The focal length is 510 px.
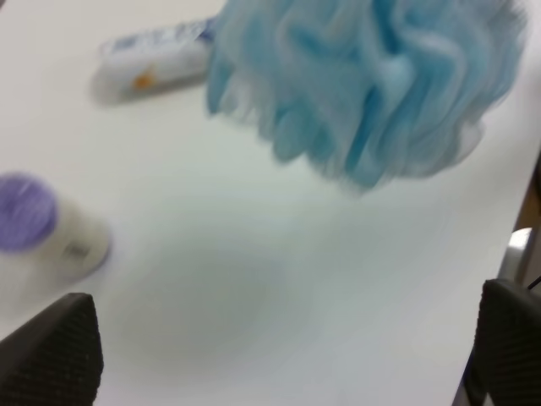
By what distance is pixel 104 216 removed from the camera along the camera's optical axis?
493 mm

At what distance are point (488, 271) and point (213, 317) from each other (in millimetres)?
244

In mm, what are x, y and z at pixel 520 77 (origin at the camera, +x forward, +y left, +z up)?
(513, -243, 125)

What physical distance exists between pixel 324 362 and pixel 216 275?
0.12 meters

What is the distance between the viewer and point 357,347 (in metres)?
0.44

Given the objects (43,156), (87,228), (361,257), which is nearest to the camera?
(87,228)

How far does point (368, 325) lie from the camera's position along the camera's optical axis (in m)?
0.45

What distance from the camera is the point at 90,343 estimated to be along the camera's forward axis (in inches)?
4.45

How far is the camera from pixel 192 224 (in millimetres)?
485

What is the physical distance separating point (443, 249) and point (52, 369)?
0.41 m

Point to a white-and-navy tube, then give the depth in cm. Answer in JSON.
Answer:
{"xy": [156, 59], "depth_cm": 47.9}

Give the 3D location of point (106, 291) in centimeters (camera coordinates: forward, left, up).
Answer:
(47.1, 15.2, -7.9)

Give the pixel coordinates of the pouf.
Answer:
[372,85]

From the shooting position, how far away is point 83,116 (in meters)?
0.53

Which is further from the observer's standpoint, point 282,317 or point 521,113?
point 521,113

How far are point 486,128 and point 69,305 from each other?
47.1cm

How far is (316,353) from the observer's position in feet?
1.45

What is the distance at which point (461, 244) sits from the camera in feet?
1.52
